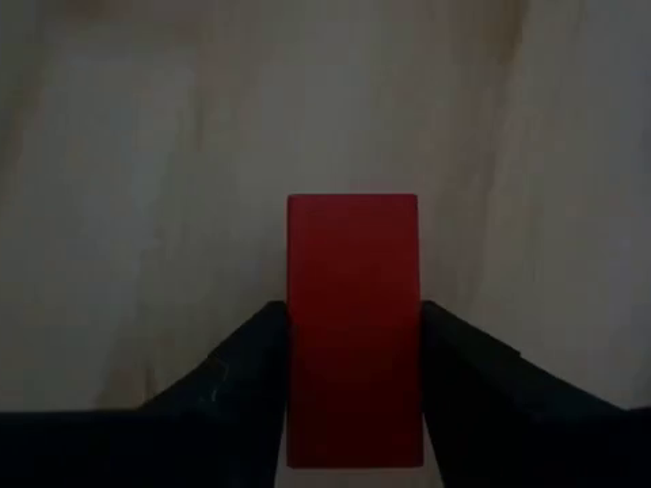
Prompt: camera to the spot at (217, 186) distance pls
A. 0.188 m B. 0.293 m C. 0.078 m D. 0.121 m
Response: D.

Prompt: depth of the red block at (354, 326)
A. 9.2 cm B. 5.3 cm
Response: A.

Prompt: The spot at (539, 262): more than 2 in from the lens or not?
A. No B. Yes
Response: B.

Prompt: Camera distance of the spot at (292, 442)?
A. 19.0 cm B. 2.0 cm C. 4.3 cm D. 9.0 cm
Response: D.

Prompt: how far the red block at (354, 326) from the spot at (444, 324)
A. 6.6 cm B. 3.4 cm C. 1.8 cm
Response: C.

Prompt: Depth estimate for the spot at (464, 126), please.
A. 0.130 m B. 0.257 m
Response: A.

